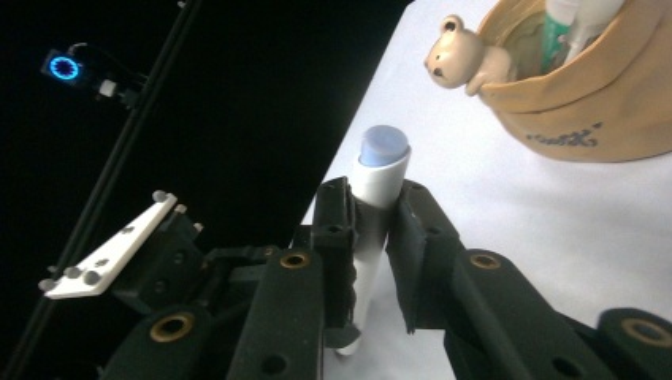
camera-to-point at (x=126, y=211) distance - 0.810 m
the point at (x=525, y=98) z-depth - 0.146 m
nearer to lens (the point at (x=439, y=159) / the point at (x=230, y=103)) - the point at (x=439, y=159)
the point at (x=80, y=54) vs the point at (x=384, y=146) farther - the point at (x=80, y=54)
